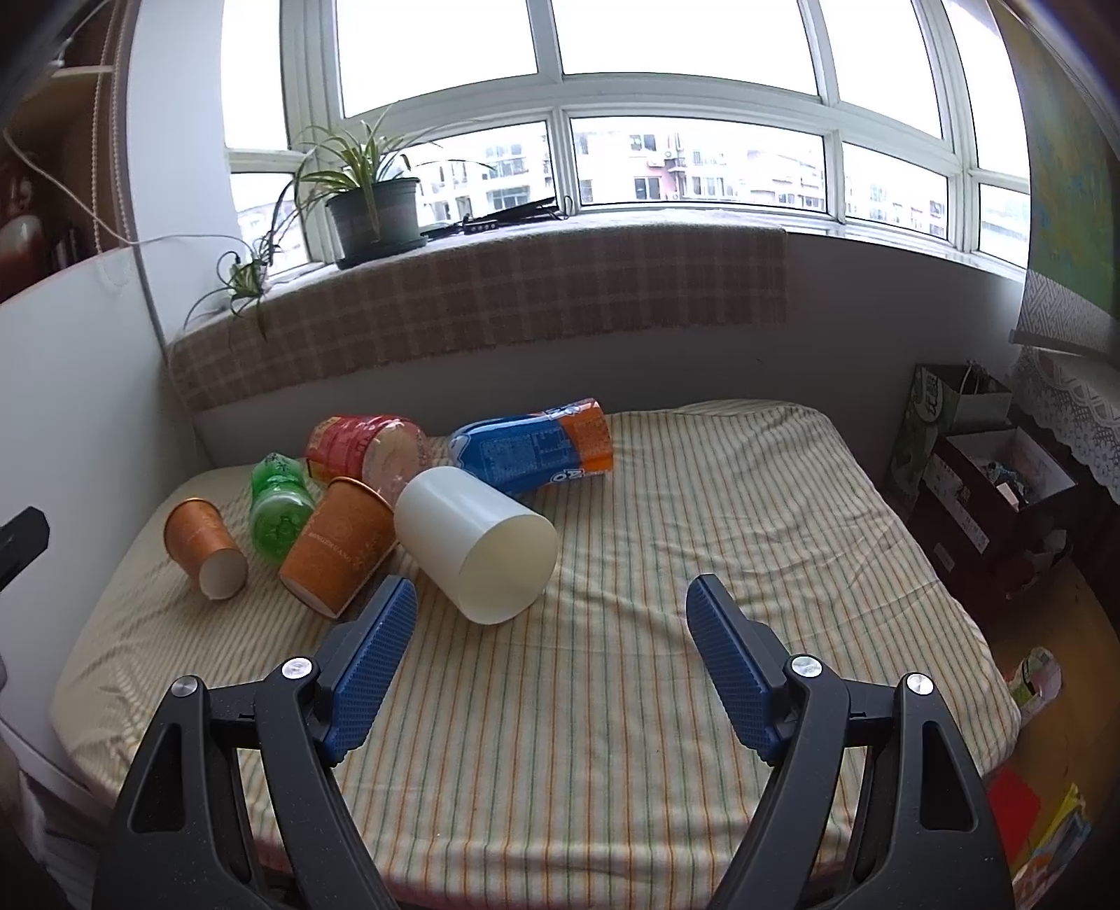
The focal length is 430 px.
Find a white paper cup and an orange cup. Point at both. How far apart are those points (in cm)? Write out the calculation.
White paper cup: pixel (488, 551), depth ≈ 22.0 cm
Orange cup: pixel (348, 535), depth ≈ 25.6 cm
Offset in the image plane ≈ 9.9 cm
Depth offset = 25.6 − 22.0 = 3.6 cm
Distance = √(offset in the image plane² + depth offset²) = √(9.9² + 3.6²) = 10.5 cm
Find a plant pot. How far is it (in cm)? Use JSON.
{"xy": [394, 197], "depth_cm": 48.9}
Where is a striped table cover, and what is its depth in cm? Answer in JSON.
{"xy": [558, 757], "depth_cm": 17.6}
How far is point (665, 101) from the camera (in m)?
0.828
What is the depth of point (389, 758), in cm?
17.7
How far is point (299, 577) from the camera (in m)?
0.229
